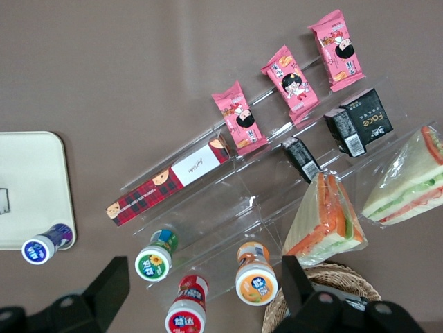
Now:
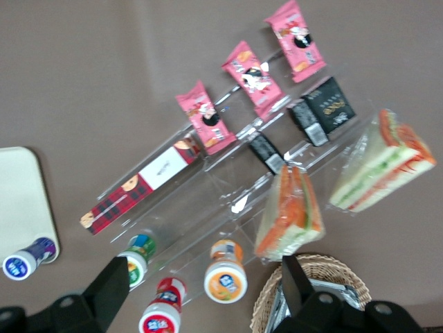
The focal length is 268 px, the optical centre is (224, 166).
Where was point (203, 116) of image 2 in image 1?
[238, 116]
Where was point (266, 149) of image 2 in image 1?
[303, 155]
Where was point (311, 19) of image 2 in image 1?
[352, 29]
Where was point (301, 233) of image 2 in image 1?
[340, 242]
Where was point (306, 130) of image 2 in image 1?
[346, 140]
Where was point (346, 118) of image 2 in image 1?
[383, 131]
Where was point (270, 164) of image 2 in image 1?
[306, 171]
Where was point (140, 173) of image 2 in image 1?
[171, 168]
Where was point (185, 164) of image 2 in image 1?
[218, 163]
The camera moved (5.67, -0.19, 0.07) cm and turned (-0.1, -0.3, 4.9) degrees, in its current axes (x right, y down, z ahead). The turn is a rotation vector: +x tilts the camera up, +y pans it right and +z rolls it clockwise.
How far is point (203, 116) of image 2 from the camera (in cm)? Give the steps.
In image 1: (238, 116)
Lens distortion: small
Corrected for the turn = (238, 116) rotated by (0.1, 0.3, -4.9) degrees = (235, 114)
Disparity in x = 235 - 203 = 32 px
Pixels from centre = 235 - 224 = 11 px
Depth = (focal length · move right - pixels from centre · move ahead) / disparity = (268 · 5.67 - 11 · 0.07) / 32 = (1519.56 - 0.77) / 32 = 1518.79 / 32 = 47.5 cm
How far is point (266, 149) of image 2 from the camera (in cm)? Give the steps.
In image 1: (303, 155)
Lens distortion: small
Corrected for the turn = (303, 155) rotated by (0.1, 0.3, -4.9) degrees = (303, 148)
Disparity in x = 303 - 266 = 37 px
Pixels from centre = 303 - 224 = 79 px
Depth = (focal length · move right - pixels from centre · move ahead) / disparity = (268 · 5.67 - 79 · 0.07) / 37 = (1519.56 - 5.53) / 37 = 1514.03 / 37 = 40.9 cm
